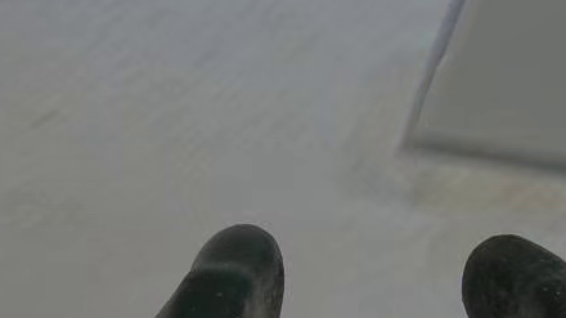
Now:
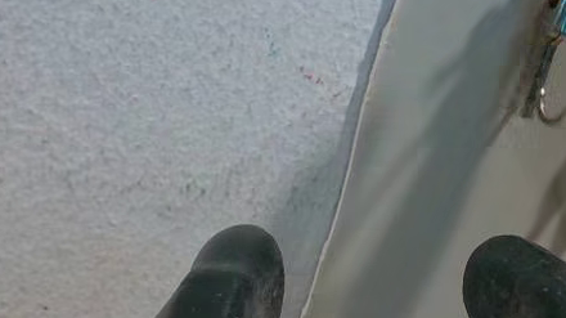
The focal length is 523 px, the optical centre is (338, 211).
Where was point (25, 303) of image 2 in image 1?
[244, 40]
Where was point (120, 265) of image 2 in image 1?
[330, 7]
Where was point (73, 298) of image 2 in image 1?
[286, 39]
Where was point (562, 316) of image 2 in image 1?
on the gripper
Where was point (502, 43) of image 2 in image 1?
out of view
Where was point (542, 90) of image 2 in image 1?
out of view
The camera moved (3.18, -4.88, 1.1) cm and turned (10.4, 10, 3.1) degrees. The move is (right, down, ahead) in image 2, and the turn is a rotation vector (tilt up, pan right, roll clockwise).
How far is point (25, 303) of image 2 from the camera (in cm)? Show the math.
In image 1: (244, 40)
Lens distortion: small
With the camera's turn undone = (244, 40) rotated by (-10.4, -10, -3.1) degrees = (145, 143)
Parallax in y = 143 - 303 = -160 px
Pixels from centre = 143 - 211 = -68 px
Depth = (focal length * move down - pixels from centre * move ahead) / parallax = (523 * (-4.88) - (-68) * 1.1) / (-160) = (-2552.24 - (-74.8)) / (-160) = -2477.44 / (-160) = 15.5 cm
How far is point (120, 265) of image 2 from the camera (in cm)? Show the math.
In image 1: (330, 7)
Lens distortion: small
With the camera's turn undone = (330, 7) rotated by (-10.4, -10, -3.1) degrees = (232, 111)
Parallax in y = 111 - 265 = -154 px
Pixels from centre = 111 - 211 = -100 px
Depth = (focal length * move down - pixels from centre * move ahead) / parallax = (523 * (-4.88) - (-100) * 1.1) / (-154) = (-2552.24 - (-110)) / (-154) = -2442.24 / (-154) = 15.9 cm
